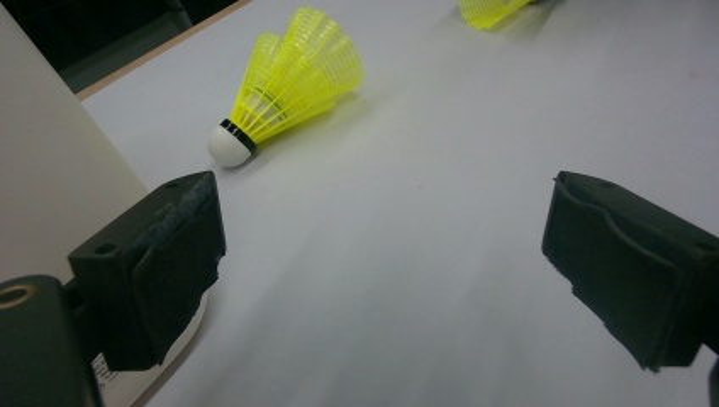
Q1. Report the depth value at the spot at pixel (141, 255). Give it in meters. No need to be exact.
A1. 0.07 m

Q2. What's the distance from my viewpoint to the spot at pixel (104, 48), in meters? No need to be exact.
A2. 1.49 m

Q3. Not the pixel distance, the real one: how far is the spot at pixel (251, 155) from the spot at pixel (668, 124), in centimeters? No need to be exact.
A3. 24 cm

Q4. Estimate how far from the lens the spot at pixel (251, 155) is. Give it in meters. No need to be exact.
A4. 0.25 m

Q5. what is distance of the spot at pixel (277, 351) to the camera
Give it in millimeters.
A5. 145 mm

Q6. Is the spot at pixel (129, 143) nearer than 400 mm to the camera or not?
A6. Yes

